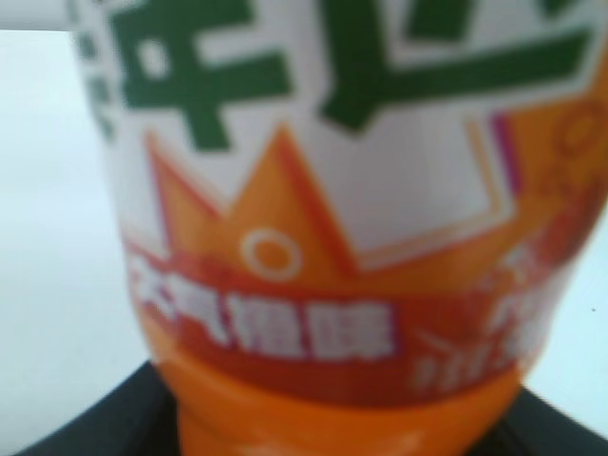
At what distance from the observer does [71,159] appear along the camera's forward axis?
270 mm

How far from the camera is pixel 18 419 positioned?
14.4 centimetres

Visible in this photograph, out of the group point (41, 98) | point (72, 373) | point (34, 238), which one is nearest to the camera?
point (72, 373)

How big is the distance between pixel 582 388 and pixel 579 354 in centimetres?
1.5

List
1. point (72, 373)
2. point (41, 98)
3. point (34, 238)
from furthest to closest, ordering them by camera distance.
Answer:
point (41, 98), point (34, 238), point (72, 373)

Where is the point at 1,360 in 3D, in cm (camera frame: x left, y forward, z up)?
(10.2, 16.0, -5.0)

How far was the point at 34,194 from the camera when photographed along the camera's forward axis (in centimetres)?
23.9

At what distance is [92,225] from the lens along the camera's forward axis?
8.74 inches

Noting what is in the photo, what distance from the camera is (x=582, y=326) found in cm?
18.6

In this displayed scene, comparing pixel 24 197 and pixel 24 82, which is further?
pixel 24 82

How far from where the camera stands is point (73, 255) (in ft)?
0.671

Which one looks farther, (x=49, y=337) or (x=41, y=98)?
(x=41, y=98)

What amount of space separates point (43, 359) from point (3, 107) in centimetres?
22.7

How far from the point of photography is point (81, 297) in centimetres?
18.5

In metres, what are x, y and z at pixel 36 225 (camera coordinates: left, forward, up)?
(0.124, 0.219, -0.006)

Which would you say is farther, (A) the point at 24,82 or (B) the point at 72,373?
(A) the point at 24,82

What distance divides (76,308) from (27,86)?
240 millimetres

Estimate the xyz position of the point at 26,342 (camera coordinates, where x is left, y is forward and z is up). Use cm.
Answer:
(9.8, 16.6, -4.6)

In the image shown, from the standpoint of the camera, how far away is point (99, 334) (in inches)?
6.73

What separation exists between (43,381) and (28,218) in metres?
0.097

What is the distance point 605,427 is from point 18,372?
0.635 feet

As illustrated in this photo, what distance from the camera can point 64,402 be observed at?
0.489 feet
